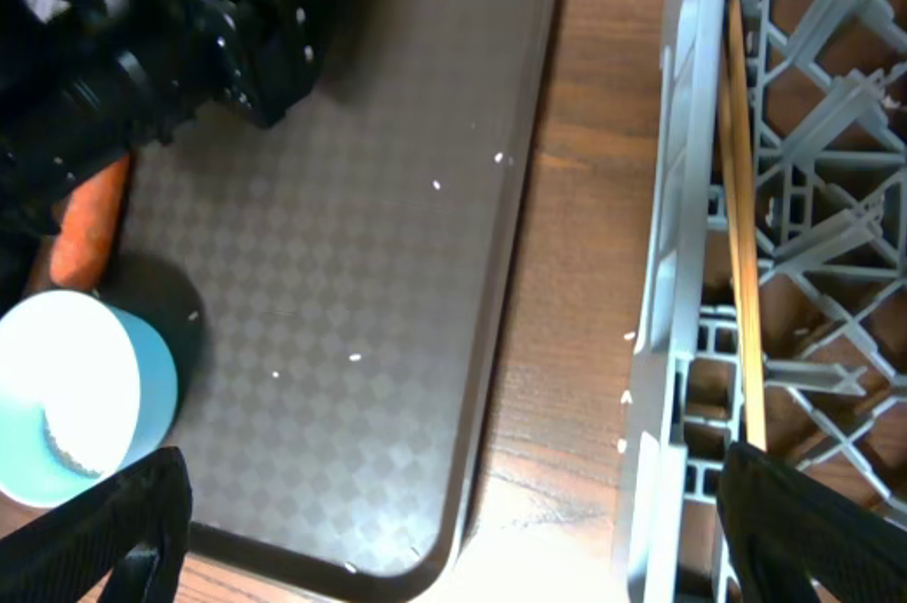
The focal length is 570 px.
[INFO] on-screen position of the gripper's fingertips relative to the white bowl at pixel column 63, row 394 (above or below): below
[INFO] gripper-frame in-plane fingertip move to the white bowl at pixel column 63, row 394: 0.251 m to the left, 0.139 m down
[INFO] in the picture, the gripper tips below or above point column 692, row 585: above
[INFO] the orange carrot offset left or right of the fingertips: 0.237 m to the left
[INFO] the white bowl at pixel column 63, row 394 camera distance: 0.355 m
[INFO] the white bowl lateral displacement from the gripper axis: 0.251 m to the left
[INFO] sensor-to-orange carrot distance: 0.357 m
